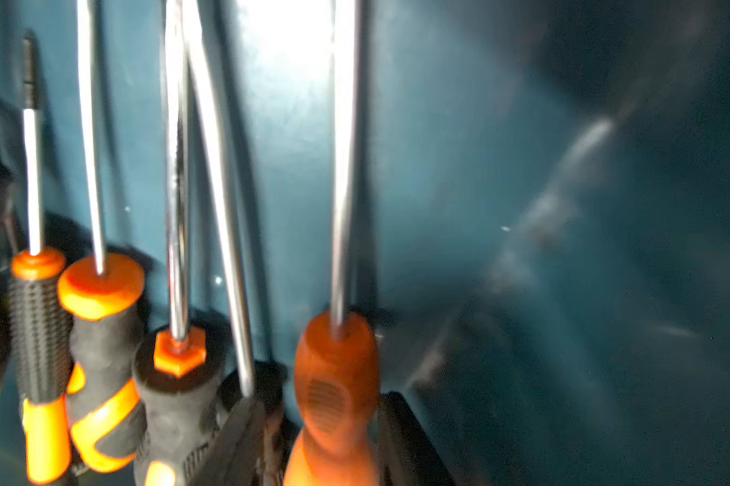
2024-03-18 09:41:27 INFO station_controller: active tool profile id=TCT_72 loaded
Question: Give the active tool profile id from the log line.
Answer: TCT_72

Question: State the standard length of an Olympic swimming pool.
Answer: 50 metres

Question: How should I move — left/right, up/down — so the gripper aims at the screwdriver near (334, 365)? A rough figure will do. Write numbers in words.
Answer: left: zero centimetres, up: two centimetres

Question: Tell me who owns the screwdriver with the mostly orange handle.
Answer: The photo can't tell me who owns it.

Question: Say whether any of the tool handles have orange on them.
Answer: Yes, they do.

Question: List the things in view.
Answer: Several screwdrivers, dark gripper fingers, a blue-green surface

